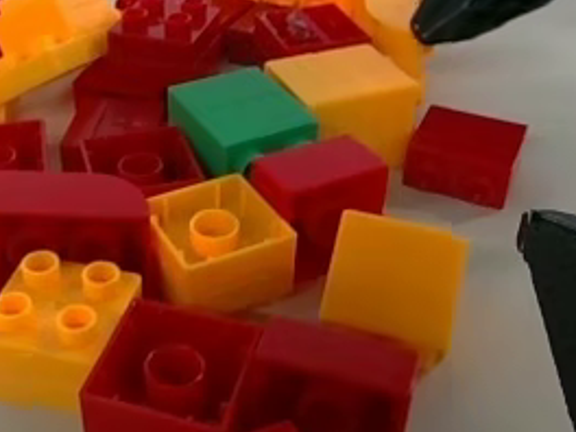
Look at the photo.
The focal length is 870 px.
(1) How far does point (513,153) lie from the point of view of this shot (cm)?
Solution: 26.0
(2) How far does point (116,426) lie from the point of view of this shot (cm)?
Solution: 17.3
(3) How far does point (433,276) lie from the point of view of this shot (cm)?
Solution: 20.1
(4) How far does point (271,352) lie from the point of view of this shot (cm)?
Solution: 16.9
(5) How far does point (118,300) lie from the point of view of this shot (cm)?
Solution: 19.5
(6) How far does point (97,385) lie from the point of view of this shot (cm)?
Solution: 17.3
